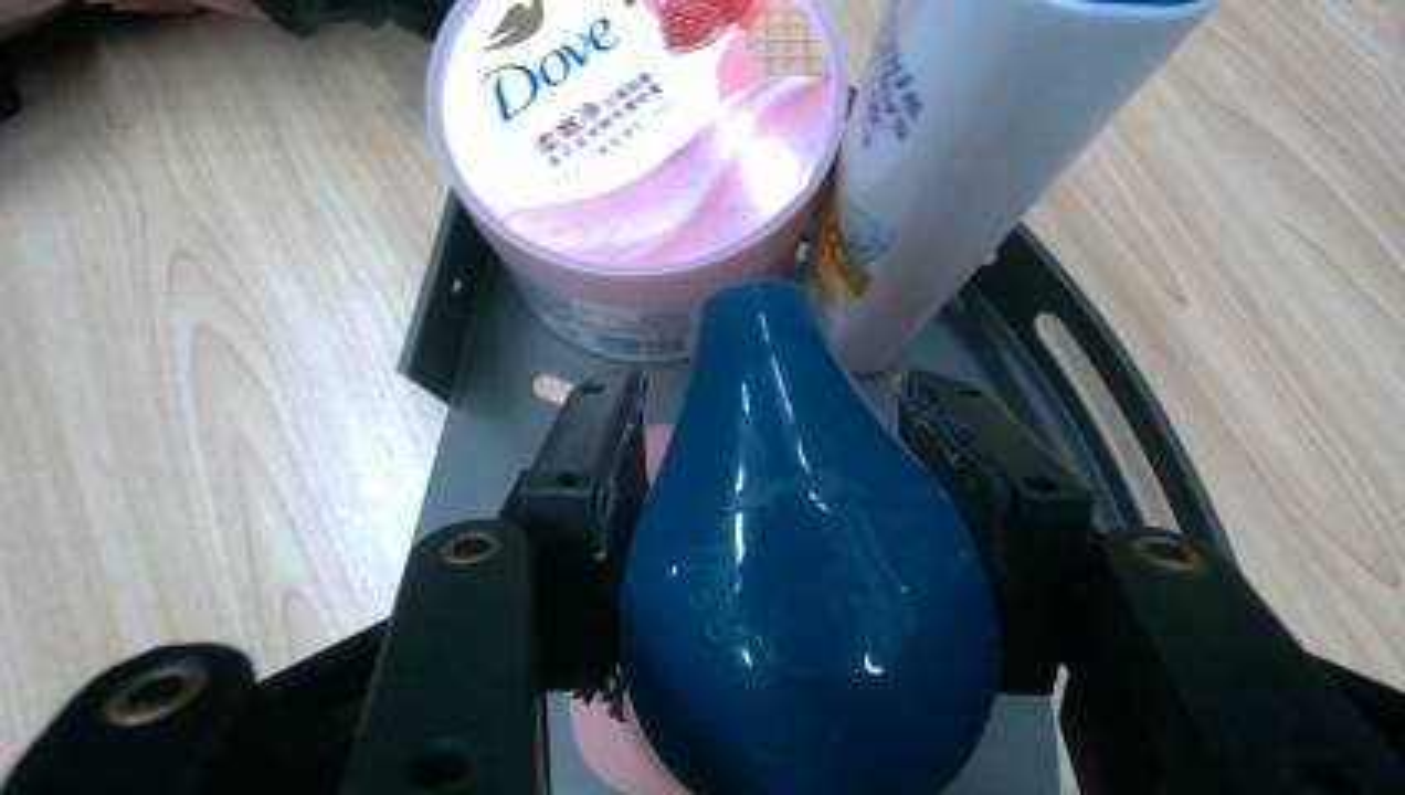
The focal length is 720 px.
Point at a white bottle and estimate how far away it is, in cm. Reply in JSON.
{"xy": [975, 150], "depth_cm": 10.9}
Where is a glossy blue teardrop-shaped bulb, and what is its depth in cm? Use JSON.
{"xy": [803, 581], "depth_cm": 6.9}
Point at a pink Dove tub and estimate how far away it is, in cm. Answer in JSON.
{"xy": [641, 150], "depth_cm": 15.9}
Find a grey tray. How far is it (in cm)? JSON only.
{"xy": [452, 448], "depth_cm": 21.4}
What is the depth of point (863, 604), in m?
0.068
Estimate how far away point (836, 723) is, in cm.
6.5
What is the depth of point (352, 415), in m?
0.217
